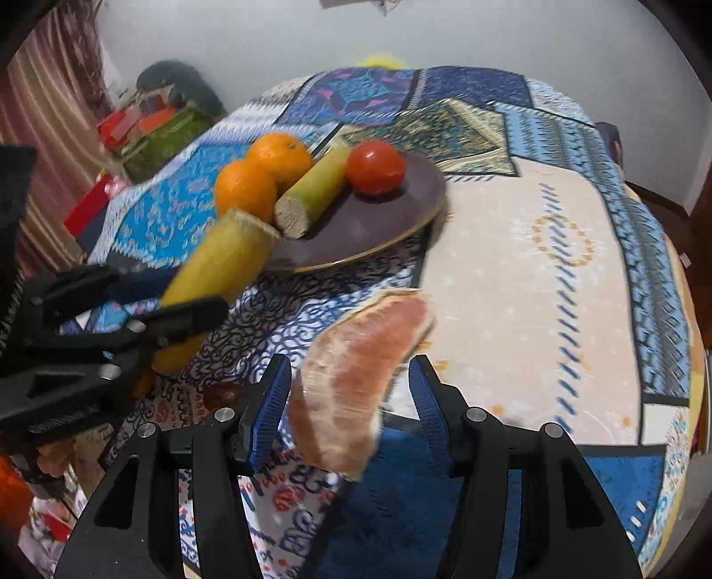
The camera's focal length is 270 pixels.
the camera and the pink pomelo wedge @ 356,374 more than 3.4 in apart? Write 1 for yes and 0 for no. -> 1
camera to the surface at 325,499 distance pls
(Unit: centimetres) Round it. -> I'd estimate 10 cm.
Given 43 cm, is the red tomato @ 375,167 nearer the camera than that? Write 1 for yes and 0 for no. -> 1
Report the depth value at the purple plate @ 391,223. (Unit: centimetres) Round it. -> The camera is 19 cm from the purple plate @ 391,223.
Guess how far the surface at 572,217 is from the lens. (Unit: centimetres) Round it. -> Looks like 16 cm.
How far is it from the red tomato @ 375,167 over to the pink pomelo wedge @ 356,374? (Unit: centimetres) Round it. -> The distance is about 15 cm.
